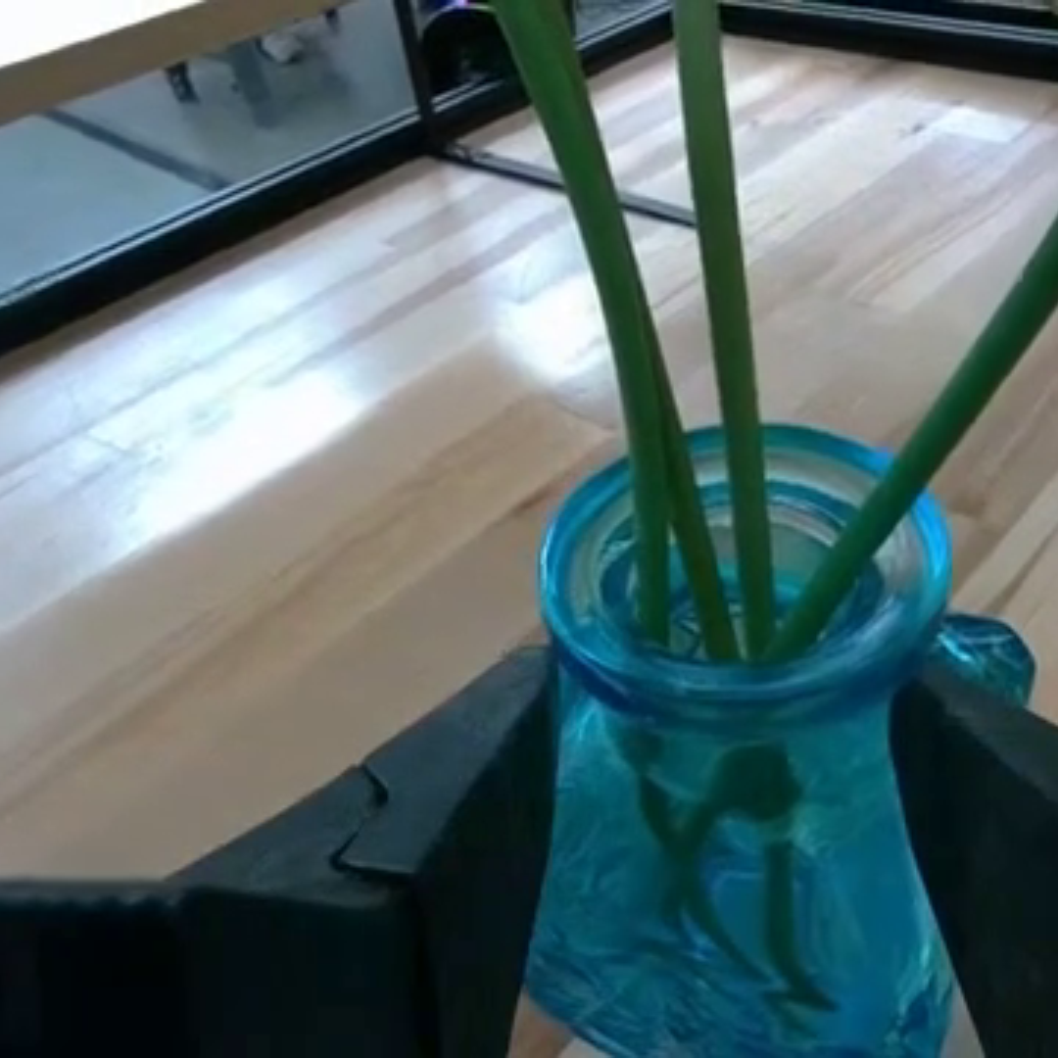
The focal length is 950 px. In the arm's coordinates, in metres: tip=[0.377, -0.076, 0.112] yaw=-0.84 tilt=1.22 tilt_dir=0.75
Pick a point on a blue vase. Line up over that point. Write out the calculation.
Blue vase: at (736, 941)
Going straight down, the gripper lands at: (741, 701)
Gap right in the picture: about -0.001 m
Gap up in the picture: about -0.016 m
Picture right, in the arm's axes = (cos(yaw), sin(yaw)) = (cos(-0.84), sin(-0.84)) = (0.667, -0.745)
Picture up, in the arm's axes = (-sin(yaw), cos(yaw)) = (0.745, 0.667)
Move = gap right * picture right + gap up * picture up = -0.001 * (0.667, -0.745) + (-0.016) * (0.745, 0.667) = (-0.013, -0.010) m
New position = tip + move = (0.377, -0.076) + (-0.013, -0.010) = (0.364, -0.086) m
Length of the move = sqrt((-0.013)^2 + (-0.010)^2) = 0.016 m
Already lined up (within 0.02 m)? 0.016 < 0.02, so yes
